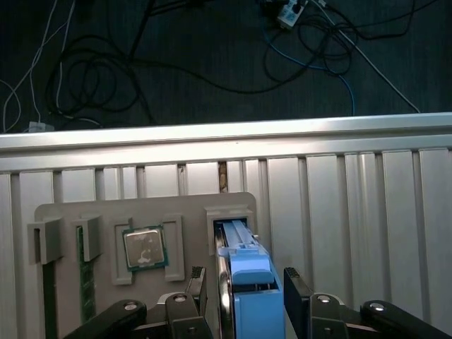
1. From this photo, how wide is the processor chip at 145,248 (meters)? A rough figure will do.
Approx. 0.04 m.
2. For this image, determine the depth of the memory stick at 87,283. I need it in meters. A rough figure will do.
Approx. 0.24 m.
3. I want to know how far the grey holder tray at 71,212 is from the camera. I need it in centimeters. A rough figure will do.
Approx. 26 cm.
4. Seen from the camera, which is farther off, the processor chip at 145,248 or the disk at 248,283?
The processor chip.
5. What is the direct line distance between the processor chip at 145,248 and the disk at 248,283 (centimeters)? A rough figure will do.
Approx. 16 cm.
